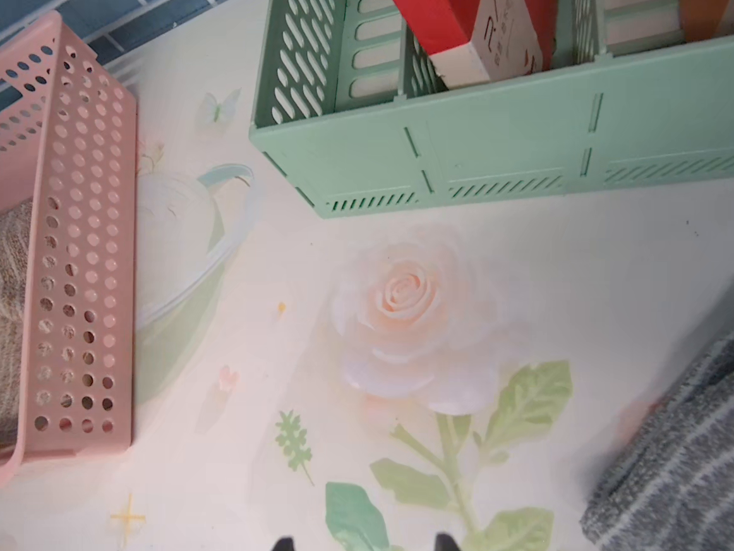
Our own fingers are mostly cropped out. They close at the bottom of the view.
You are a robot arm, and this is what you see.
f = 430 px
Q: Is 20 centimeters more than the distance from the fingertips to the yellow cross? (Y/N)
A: N
